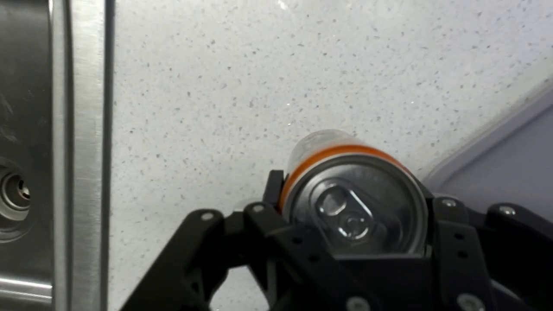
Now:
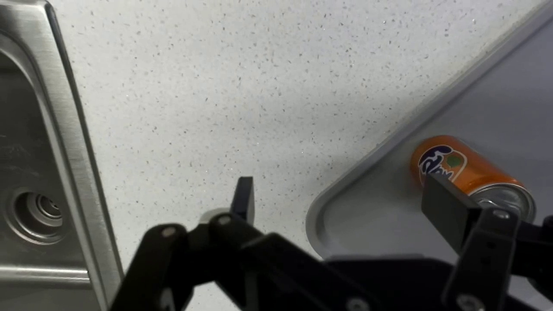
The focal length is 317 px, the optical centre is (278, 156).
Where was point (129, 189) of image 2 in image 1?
[152, 148]
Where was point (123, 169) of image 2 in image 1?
[150, 116]
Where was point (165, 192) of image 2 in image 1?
[204, 157]
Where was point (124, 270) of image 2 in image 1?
[112, 280]
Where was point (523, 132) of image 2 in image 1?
out of view
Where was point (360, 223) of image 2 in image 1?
hidden
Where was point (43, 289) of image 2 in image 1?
out of view
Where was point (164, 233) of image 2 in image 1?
on the gripper
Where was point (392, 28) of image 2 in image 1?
out of view
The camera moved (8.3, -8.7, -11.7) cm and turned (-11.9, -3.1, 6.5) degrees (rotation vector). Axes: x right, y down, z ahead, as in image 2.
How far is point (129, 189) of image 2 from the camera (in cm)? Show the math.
Same point in image 1: (152, 148)
Lens distortion: small
Corrected for the turn = (152, 148) rotated by (11.9, 3.1, -6.5) degrees = (165, 95)
Parallax in y = 95 - 189 = -94 px
Pixels from centre = 95 - 156 = -61 px
Depth = (focal length × move down - pixels from centre × move ahead) / parallax = (317 × (-8.7) - (-61) × (-11.7)) / (-94) = (-2757.9 - 713.7) / (-94) = -3471.6 / (-94) = 36.9 cm
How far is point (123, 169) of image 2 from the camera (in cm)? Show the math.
Same point in image 1: (150, 116)
Lens distortion: small
Corrected for the turn = (150, 116) rotated by (11.9, 3.1, -6.5) degrees = (157, 63)
Parallax in y = 63 - 169 = -106 px
Pixels from centre = 63 - 156 = -93 px
Depth = (focal length × move down - pixels from centre × move ahead) / parallax = (317 × (-8.7) - (-93) × (-11.7)) / (-106) = (-2757.9 - 1088.1) / (-106) = -3846 / (-106) = 36.3 cm
